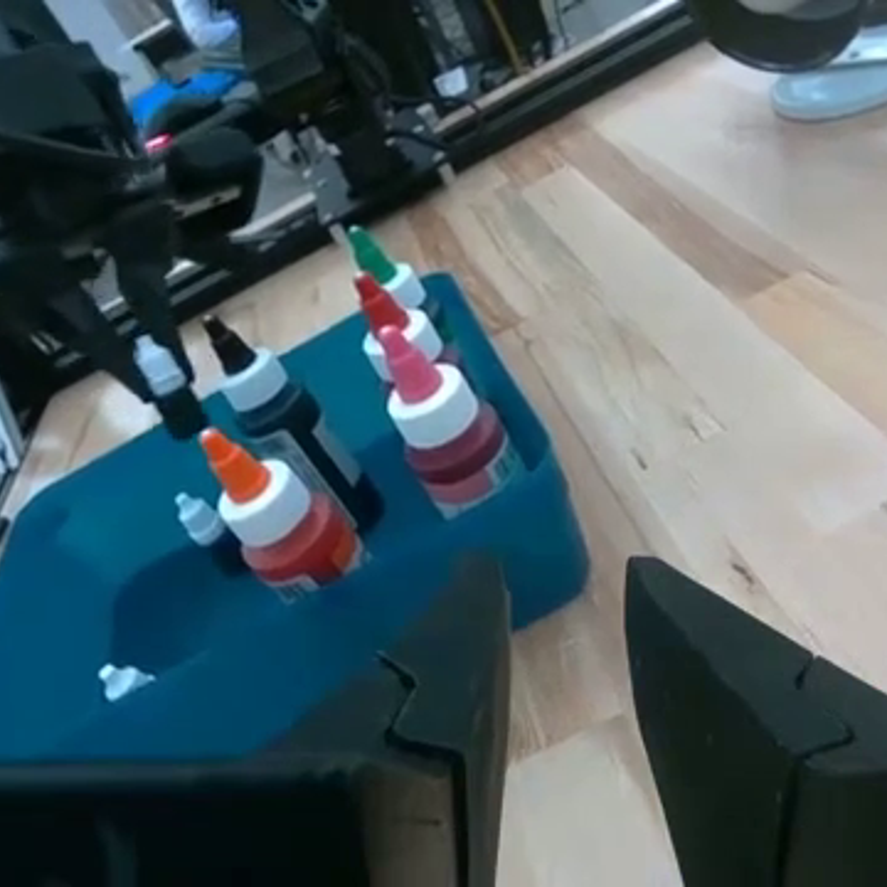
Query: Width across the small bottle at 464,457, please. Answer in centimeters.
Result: 2.6 cm
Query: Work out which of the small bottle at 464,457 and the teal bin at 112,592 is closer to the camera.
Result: the small bottle
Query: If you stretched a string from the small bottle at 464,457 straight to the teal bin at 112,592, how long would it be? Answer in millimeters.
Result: 259 mm
